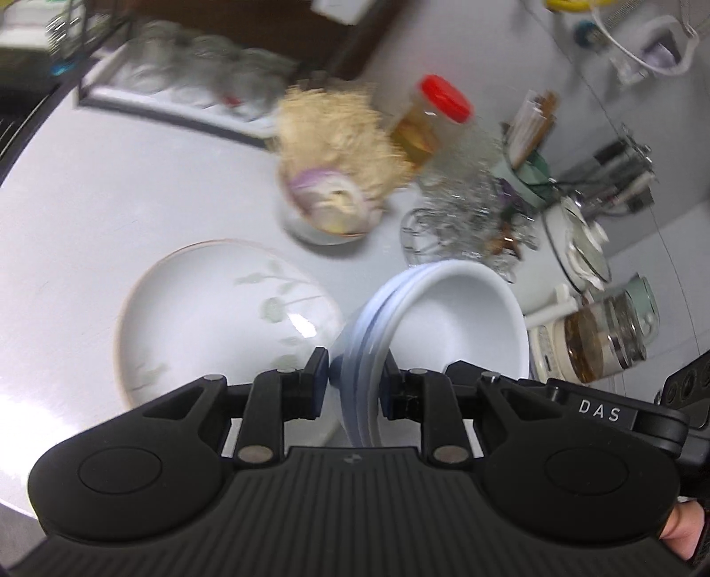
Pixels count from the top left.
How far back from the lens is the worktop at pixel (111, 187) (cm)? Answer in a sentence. Along the camera's viewing axis, the worktop at pixel (111, 187) is 26.1 cm out.
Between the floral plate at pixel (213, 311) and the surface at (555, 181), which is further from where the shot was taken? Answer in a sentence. Of the surface at (555, 181) and the floral plate at pixel (213, 311), the one with the larger depth is the surface at (555, 181).
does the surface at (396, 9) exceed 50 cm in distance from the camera No.
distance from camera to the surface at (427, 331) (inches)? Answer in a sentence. The camera sees the surface at (427, 331) at a depth of 8.0 in.
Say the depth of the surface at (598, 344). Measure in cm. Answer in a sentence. The surface at (598, 344) lies at roughly 48.2 cm from the camera.
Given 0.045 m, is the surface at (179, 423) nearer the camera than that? No.
